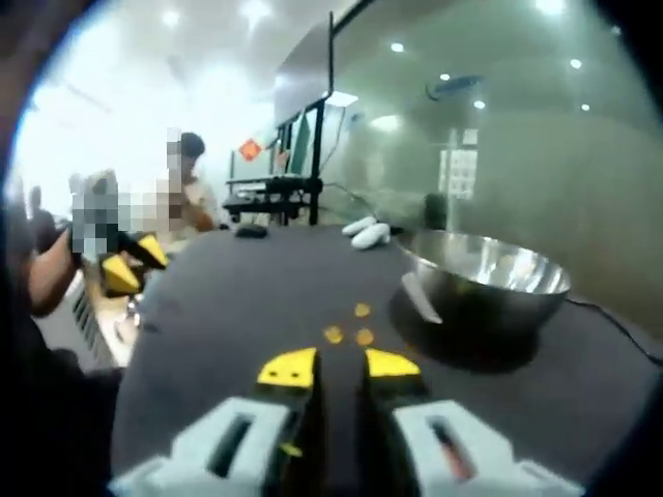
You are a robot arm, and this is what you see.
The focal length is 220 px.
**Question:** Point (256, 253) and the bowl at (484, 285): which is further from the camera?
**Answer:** point (256, 253)

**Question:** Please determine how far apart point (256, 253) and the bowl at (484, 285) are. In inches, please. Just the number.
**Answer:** 16.0

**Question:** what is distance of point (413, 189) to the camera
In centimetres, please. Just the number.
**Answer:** 73.3

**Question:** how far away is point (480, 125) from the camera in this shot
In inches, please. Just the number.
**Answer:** 17.4

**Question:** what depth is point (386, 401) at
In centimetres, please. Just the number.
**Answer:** 6.2

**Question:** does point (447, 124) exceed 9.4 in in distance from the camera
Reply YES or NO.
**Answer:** YES

